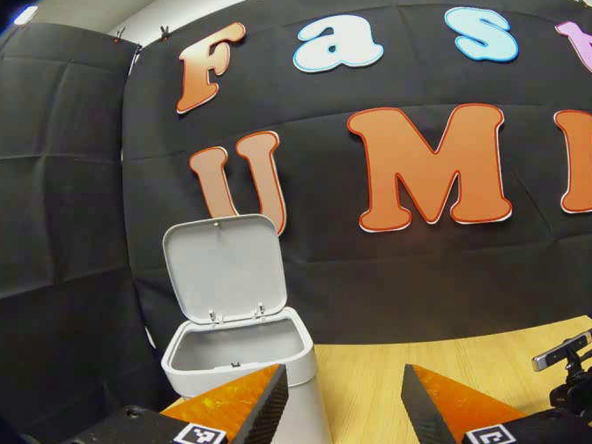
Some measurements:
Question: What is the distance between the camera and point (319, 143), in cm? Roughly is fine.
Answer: about 68 centimeters

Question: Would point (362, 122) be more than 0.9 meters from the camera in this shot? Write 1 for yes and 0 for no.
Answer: 0

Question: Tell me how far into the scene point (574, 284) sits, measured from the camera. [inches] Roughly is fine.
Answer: about 19 inches

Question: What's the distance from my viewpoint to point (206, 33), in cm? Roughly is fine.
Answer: about 79 centimeters

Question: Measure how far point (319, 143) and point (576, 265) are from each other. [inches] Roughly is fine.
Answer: about 32 inches

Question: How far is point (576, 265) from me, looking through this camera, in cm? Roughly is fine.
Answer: about 47 centimeters

